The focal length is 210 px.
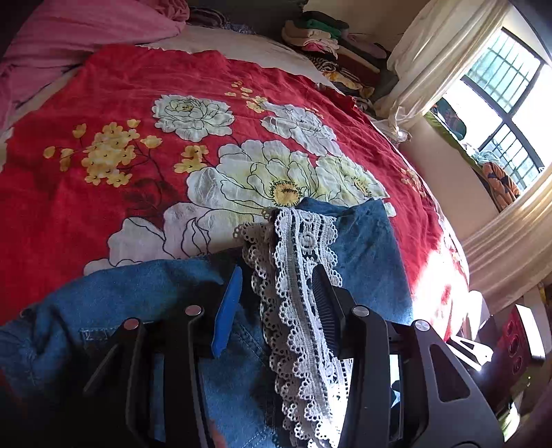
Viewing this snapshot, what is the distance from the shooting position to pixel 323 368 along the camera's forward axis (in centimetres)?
11.8

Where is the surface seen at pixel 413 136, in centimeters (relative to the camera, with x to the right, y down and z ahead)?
(122.1, -74.1, 148.9)

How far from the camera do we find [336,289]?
0.10 meters

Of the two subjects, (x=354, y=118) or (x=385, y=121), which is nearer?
(x=354, y=118)

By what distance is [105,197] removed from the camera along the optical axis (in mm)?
139

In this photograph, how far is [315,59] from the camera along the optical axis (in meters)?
1.26

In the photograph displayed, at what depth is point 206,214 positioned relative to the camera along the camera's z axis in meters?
0.17

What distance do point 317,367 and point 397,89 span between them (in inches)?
76.77

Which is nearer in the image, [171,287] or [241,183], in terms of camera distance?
[171,287]

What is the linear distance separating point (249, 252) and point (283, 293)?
3.5cm

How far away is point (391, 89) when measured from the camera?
4.558ft

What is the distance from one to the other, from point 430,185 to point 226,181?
5.929 feet

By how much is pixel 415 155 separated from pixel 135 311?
6.574 feet

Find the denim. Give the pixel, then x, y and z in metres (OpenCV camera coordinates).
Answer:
[366,255], at (0.087, 0.034, 0.188)

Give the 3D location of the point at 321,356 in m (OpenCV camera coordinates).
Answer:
(0.031, 0.091, 0.118)

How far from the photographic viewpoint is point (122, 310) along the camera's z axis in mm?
80

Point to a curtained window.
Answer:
(500, 103)

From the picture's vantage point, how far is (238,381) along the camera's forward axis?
0.335 ft

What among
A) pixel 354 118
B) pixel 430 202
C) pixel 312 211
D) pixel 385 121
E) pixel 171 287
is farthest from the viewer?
pixel 385 121
